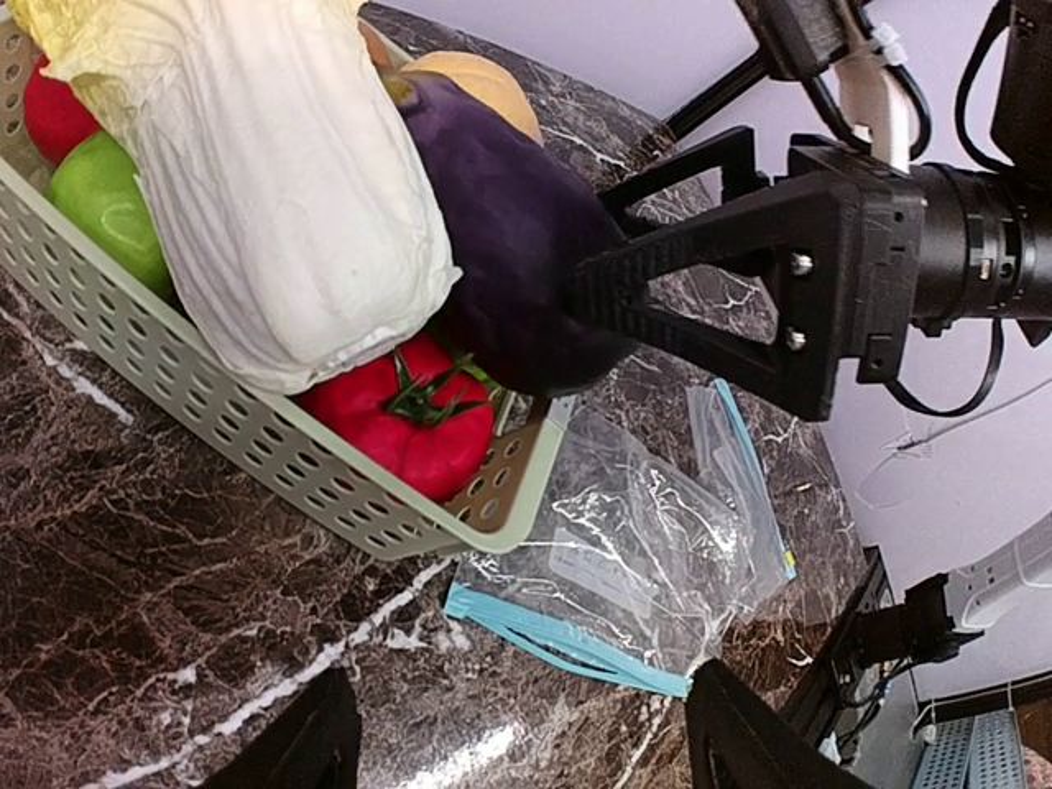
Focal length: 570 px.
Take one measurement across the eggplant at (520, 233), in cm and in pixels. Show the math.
Actual size ≈ 10.3 cm
Endpoints: (494, 112), (555, 395)
Size in pixels = sqrt((555 - 494)^2 + (395 - 112)^2) = 289 px
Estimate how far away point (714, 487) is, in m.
0.434
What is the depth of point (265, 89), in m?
0.101
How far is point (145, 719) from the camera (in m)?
0.151
